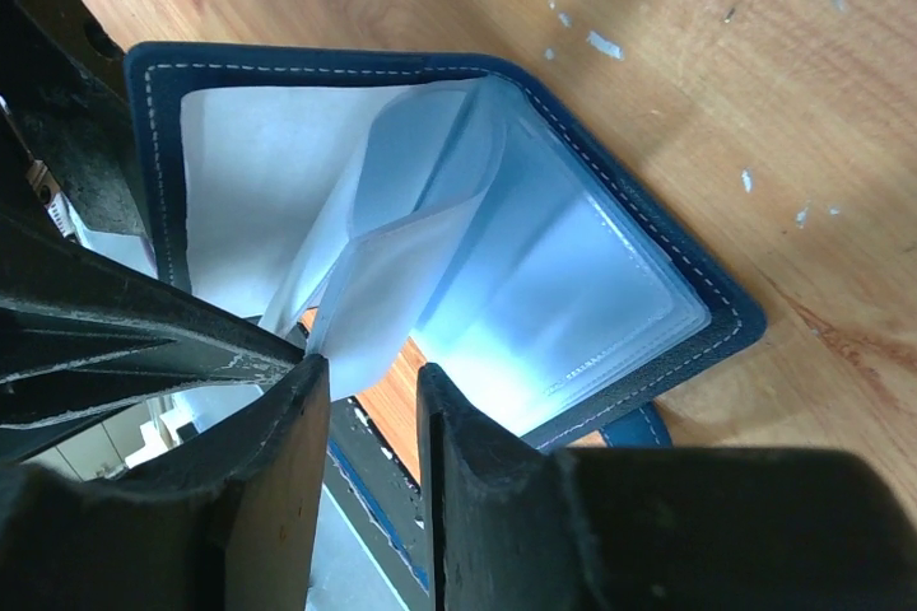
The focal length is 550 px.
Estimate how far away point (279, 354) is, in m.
0.141
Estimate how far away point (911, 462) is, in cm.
9.8
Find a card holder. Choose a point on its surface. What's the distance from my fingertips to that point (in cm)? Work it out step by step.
Where the fingertips would meet: at (371, 368), depth ≈ 14.9 cm
Card holder: at (494, 299), depth ≈ 15.9 cm
Ahead = object depth - fingertip depth = 15.9 - 14.9 = 1.0 cm
Right of the fingertips ≈ 3.5 cm
Down from the fingertips ≈ -1.9 cm
Distance = √(ahead² + right² + down²) = √(1.0² + 3.5² + (-1.9)²) = 4.1 cm
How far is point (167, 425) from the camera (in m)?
0.830
